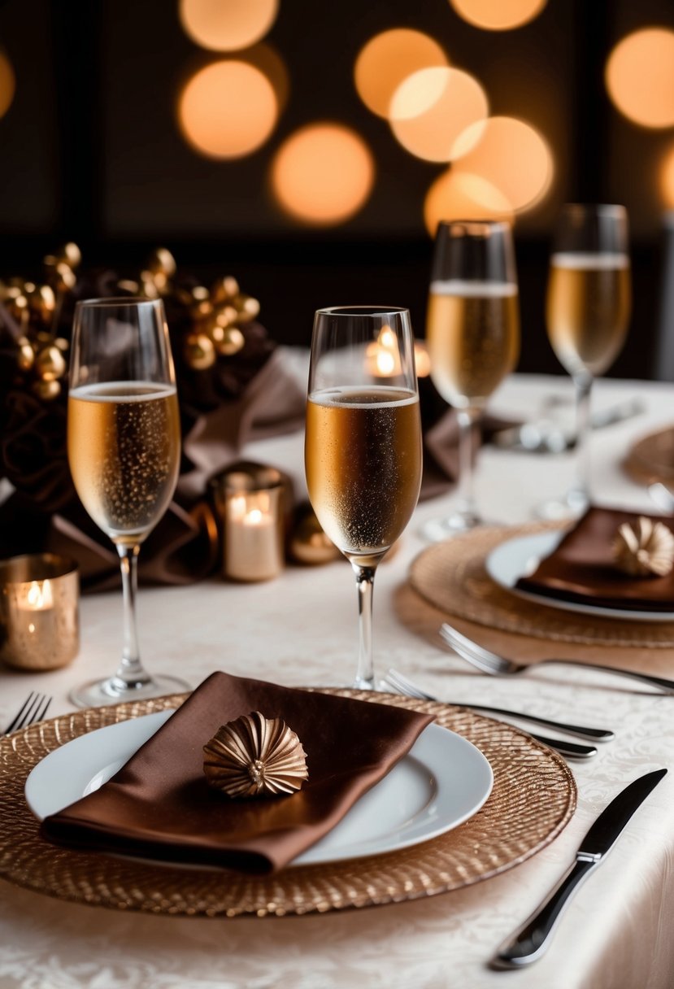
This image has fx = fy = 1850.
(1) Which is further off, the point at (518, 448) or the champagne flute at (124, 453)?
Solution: The point at (518, 448)
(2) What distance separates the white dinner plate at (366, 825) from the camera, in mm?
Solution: ~914 millimetres
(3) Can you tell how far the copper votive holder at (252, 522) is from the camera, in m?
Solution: ~1.378 metres
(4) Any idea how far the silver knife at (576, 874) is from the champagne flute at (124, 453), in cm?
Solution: ~40.0 centimetres
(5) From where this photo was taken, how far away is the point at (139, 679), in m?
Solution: ~1.172 metres
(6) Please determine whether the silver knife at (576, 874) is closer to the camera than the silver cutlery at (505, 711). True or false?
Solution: True
